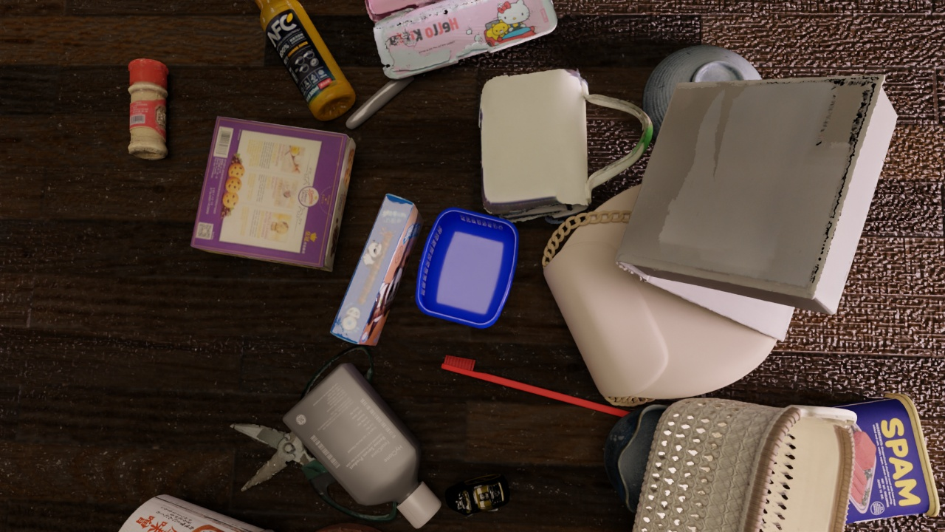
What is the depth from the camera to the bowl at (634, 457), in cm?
67.2
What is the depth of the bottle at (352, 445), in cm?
69.0
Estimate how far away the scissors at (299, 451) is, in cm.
72.4
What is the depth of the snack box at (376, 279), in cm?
70.5
